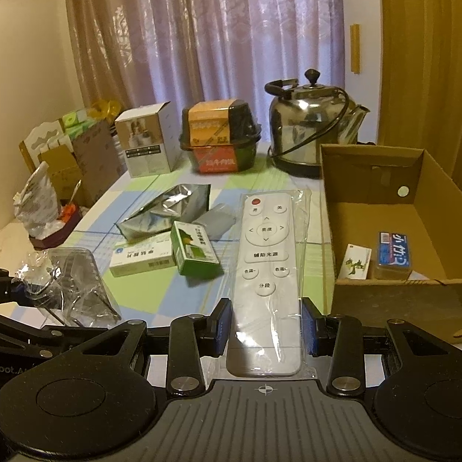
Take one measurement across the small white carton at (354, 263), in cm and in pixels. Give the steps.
Real span ≈ 4.0 cm
Edges: (342, 261), (369, 266)
Span in the image = √((369 − 342)² + (266 − 261)²) = 27 px
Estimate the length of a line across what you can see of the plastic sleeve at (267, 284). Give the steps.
Real span ≈ 3.8 cm
Edges: (231, 285), (302, 284)
Span in the image = √((302 − 231)² + (285 − 284)²) = 71 px
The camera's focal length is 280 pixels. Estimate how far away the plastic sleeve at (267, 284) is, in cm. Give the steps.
Distance = focal length × real span ÷ span in the image = 280 × 3.8 ÷ 71 = 15.0 cm
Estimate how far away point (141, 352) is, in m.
0.074
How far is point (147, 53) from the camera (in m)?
1.306
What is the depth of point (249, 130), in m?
0.613
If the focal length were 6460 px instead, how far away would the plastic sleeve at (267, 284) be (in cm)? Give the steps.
Distance = focal length × real span ÷ span in the image = 6460 × 3.8 ÷ 71 = 345.7 cm
